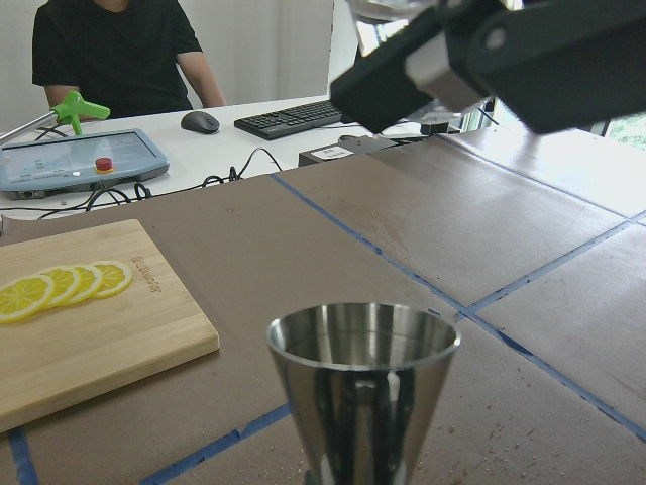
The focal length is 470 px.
**Question:** Which is closer to where the photo was taken from, the black keyboard at (293,118) or point (54,457)?
**Answer:** Point (54,457).

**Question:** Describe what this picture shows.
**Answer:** A shiny metal cup stands on a brown surface marked with blue lines, near a wooden board with lemon slices, while a person sits behind a white desk in the background.

**Question:** Which of the two, point (202,71) or point (565,195), is further from the camera?
**Answer:** Point (202,71).

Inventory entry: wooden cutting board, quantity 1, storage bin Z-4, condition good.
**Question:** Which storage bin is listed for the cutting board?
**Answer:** Bin Z-4.

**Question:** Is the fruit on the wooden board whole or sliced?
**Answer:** Sliced.

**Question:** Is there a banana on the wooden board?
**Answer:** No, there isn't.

**Question:** From where this photo was taken, how far away is point (287,25)?
**Answer:** Around 2.356 meters.

**Question:** depth check: the black shirt at (116,51) beyond point (57,300)?
**Answer:** Yes.

